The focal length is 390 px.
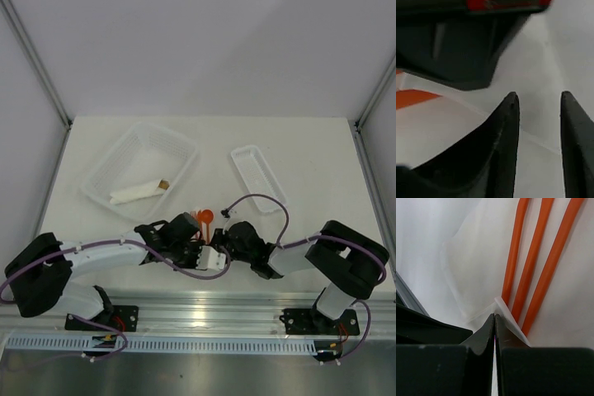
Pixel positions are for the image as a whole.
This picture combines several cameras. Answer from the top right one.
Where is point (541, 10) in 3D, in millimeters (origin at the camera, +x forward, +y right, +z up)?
(88, 11, 21)

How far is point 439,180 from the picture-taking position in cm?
7.4

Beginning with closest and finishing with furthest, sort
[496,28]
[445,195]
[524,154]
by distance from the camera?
[445,195]
[496,28]
[524,154]

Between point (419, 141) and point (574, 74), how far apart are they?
0.298 feet

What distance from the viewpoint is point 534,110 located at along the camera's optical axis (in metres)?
0.188

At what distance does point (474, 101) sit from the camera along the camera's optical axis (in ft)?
0.633

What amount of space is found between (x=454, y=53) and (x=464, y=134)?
7.3cm

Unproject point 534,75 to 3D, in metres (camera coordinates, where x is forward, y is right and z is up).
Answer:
(0.181, 0.019, 0.012)

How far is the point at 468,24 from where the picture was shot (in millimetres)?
126

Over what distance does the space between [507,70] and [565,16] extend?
0.038 meters

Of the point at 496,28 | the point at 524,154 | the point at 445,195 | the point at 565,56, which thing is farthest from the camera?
the point at 524,154

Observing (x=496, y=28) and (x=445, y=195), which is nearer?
(x=445, y=195)

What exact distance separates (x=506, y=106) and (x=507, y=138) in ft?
0.082

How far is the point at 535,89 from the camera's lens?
18.4 cm

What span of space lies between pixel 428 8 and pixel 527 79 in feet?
0.347

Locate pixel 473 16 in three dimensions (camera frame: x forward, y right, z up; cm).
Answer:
(8.6, -0.5, 1.9)

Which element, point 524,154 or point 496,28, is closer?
point 496,28

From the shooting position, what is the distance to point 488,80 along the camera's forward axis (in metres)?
0.162

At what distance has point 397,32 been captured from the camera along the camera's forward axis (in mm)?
121

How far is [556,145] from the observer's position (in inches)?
7.56

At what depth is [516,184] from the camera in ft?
0.676

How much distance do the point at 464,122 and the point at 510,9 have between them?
0.398ft

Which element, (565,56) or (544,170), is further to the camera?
(544,170)
